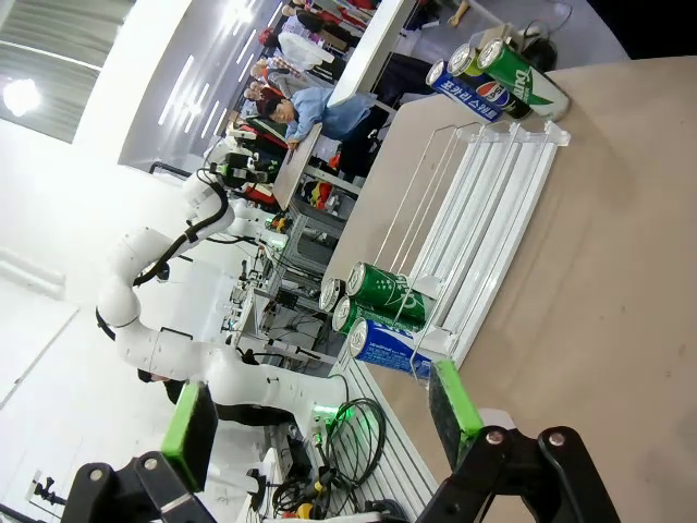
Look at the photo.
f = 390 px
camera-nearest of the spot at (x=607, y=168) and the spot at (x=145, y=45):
The spot at (x=607, y=168)
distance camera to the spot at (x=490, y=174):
0.57 metres
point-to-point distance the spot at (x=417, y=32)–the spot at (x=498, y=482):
5.43 metres
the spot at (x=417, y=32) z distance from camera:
4.41 metres
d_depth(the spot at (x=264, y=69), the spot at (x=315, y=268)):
2.41 metres
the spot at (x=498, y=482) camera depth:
0.09 metres
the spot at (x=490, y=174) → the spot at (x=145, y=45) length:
4.72 metres
